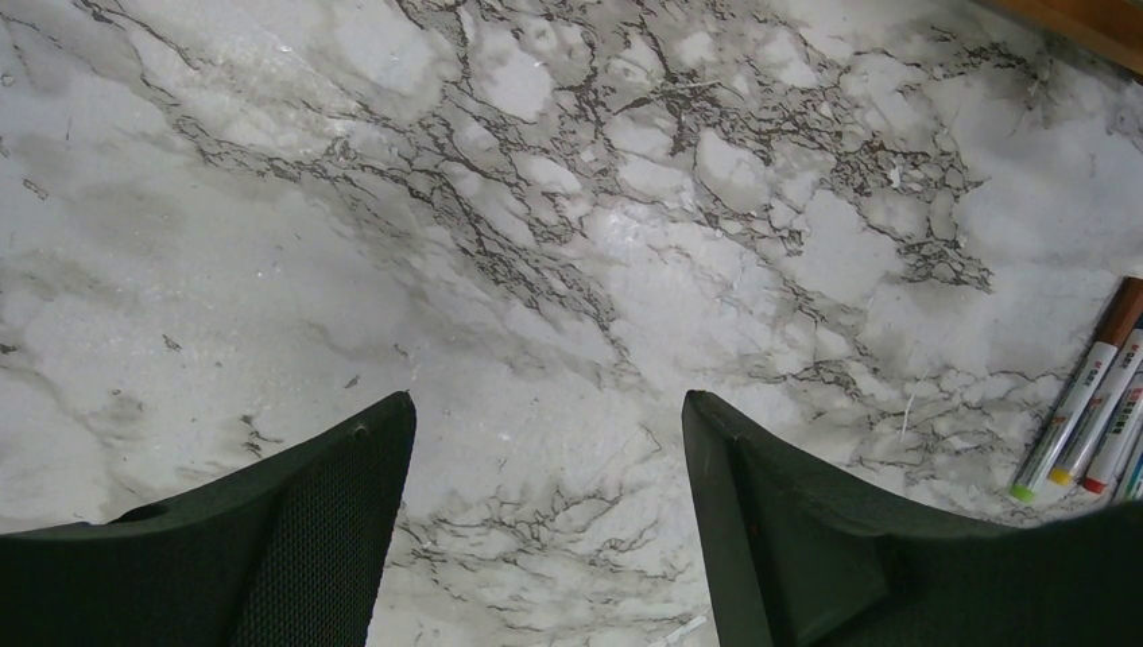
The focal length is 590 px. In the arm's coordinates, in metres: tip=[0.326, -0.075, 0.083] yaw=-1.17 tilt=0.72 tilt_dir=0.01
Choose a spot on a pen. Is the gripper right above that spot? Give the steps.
Pen: pixel (1112, 336)
Where the gripper would land: (492, 339)
Offset right in the picture ~ 0.345 m
Offset up in the picture ~ -0.022 m
Picture right, in the arm's axes = (cos(yaw), sin(yaw)) = (cos(-1.17), sin(-1.17)) = (0.390, -0.921)
Picture up, in the arm's axes = (-sin(yaw), cos(yaw)) = (0.921, 0.390)
Move = offset right * picture right + offset up * picture up = 0.345 * (0.390, -0.921) + (-0.022) * (0.921, 0.390) = (0.114, -0.326) m
New position = tip + move = (0.326, -0.075) + (0.114, -0.326) = (0.440, -0.401) m
Distance to move = sqrt(0.114**2 + (-0.326)**2) = 0.345 m
Lined up (within 0.02 m)? 0.345 >= 0.02, so no
